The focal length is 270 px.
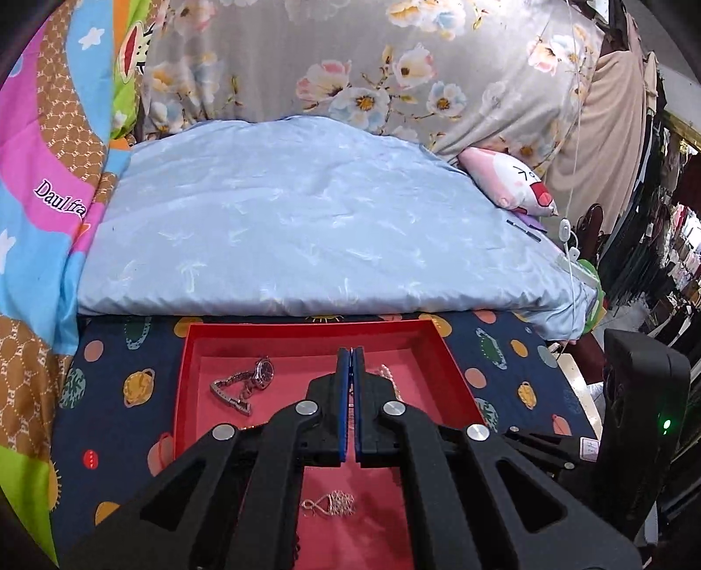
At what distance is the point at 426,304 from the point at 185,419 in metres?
0.296

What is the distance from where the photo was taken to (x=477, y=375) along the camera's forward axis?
290 millimetres

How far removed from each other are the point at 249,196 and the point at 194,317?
24.2 centimetres

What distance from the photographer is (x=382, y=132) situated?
937 millimetres

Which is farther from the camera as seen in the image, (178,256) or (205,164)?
(205,164)

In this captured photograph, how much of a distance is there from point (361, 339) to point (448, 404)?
0.110m

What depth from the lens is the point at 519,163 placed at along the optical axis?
0.862m

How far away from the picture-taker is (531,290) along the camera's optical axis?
429 mm

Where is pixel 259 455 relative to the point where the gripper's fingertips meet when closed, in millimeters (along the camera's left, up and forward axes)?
(23, -9, -74)

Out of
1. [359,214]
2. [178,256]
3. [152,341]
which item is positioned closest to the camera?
[152,341]

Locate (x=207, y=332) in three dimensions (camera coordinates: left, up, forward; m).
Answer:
(0.125, -0.041, 0.209)

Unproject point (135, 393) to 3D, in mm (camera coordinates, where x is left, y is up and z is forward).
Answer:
(201, -102, 177)

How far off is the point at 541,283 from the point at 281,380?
1.730 feet

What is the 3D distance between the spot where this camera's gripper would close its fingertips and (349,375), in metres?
0.026

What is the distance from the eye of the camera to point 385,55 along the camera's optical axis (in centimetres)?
67.2

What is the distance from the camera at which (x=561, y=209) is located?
970 mm

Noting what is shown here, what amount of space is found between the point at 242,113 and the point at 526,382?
1.073 meters

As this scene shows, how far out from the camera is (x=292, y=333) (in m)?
0.236

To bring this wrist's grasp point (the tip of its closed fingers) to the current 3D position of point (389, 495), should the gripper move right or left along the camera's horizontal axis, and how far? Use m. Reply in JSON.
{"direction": "right", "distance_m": 0.033}

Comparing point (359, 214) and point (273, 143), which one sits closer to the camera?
point (359, 214)

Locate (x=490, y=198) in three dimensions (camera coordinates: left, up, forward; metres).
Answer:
(-0.512, 0.314, 0.855)

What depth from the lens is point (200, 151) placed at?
21.51 inches

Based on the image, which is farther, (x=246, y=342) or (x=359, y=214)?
(x=359, y=214)

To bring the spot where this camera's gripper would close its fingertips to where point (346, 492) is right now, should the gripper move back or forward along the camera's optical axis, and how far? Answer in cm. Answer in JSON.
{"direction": "forward", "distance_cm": 3.9}

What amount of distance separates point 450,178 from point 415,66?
448 mm

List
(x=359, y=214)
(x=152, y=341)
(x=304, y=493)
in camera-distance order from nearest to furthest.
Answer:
(x=304, y=493), (x=152, y=341), (x=359, y=214)

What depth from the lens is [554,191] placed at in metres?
0.960
